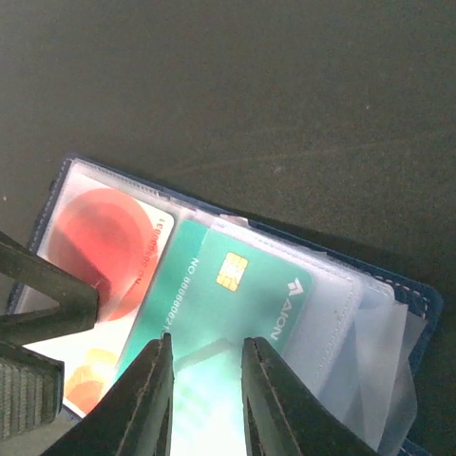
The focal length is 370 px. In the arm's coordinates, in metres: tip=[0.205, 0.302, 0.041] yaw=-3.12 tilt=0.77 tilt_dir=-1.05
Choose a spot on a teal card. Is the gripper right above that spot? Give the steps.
Teal card: at (220, 292)
Where the gripper would land: (239, 348)
Error right in the image ≈ -0.007 m
Error up in the image ≈ 0.018 m
Image right, in the arm's axes = (cos(yaw), sin(yaw)) = (cos(-3.12), sin(-3.12)) = (-1.000, -0.022)
Image up, in the arm's axes = (-sin(yaw), cos(yaw)) = (0.022, -1.000)
Move = error right * image right + error up * image up = -0.007 * (-1.000, -0.022) + 0.018 * (0.022, -1.000) = (0.007, -0.018) m
New position = tip + move = (0.205, 0.302) + (0.007, -0.018) = (0.212, 0.284) m
Length of the move = sqrt(0.007^2 + (-0.018)^2) = 0.019 m
Lined up (within 0.02 m)? 0.019 < 0.02, so yes
